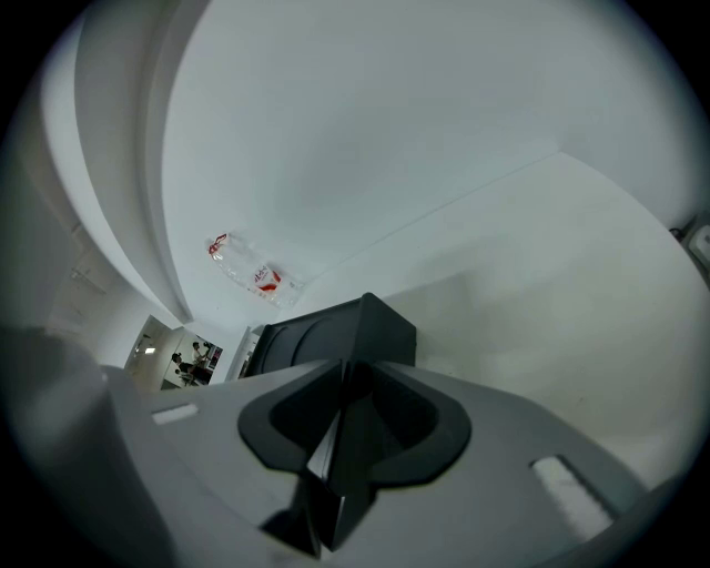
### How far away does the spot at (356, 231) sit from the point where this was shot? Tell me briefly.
From the viewpoint of this photo, the spot at (356, 231) is 0.330 m away.

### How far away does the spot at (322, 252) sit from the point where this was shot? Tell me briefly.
From the viewpoint of this photo, the spot at (322, 252) is 0.391 m away.

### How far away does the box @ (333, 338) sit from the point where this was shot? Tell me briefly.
From the viewpoint of this photo, the box @ (333, 338) is 0.141 m away.

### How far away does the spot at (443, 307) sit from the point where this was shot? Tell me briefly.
From the viewpoint of this photo, the spot at (443, 307) is 0.161 m away.

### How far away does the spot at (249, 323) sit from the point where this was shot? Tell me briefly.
From the viewpoint of this photo, the spot at (249, 323) is 0.907 m away.

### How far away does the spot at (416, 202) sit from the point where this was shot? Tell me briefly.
From the viewpoint of this photo, the spot at (416, 202) is 0.262 m away.

